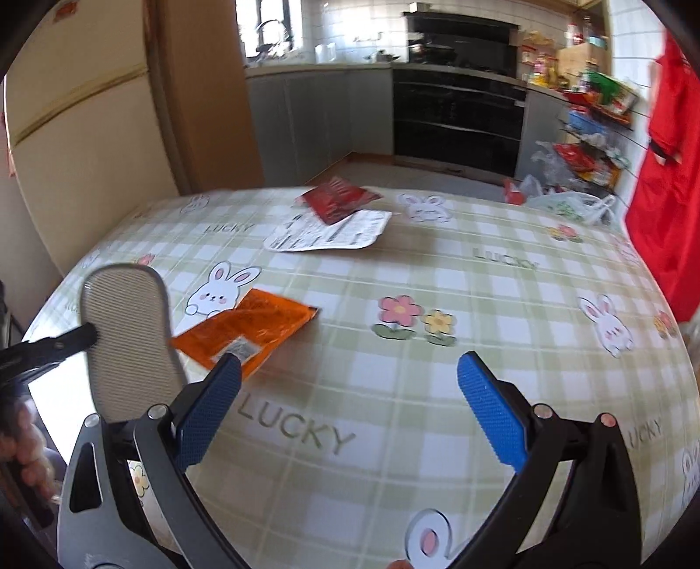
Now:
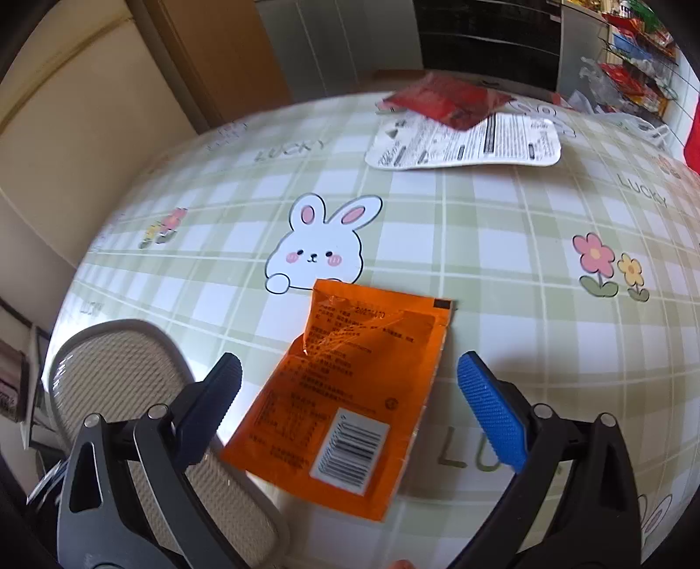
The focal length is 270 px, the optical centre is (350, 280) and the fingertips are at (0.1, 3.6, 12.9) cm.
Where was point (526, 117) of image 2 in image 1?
[378, 211]
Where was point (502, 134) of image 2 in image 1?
[347, 227]
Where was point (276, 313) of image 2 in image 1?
[186, 324]
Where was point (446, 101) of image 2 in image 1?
[330, 202]
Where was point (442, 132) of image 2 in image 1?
[318, 226]
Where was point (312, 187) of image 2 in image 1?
[228, 257]
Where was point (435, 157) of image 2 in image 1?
[300, 244]
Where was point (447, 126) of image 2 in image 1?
[322, 221]
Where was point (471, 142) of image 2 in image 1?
[326, 233]
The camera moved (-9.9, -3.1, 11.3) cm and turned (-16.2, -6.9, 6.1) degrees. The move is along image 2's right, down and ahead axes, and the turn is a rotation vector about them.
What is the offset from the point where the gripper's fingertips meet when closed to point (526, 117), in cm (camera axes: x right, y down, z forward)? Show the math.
Match in image 1: (378, 211)
Lens distortion: too large to triangulate
Depth ≈ 16.4 cm
Right of the camera ≈ 15.2 cm
Down from the camera ≈ -14.2 cm
Offset = (right, down, depth) − fingertips = (15.2, -14.2, 16.4) − (0.1, 3.6, 12.9) = (15.1, -17.8, 3.5) cm
Would closing now pinch that exact spot? no
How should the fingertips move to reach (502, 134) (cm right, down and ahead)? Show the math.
Match in image 1: (347, 227)
Lens distortion: too large to triangulate
Depth ≈ 16.7 cm
Right of the camera ≈ 12.2 cm
Down from the camera ≈ -11.7 cm
Offset = (right, down, depth) − fingertips = (12.2, -11.7, 16.7) − (0.1, 3.6, 12.9) = (12.1, -15.3, 3.8) cm
Would closing now pinch that exact spot? no
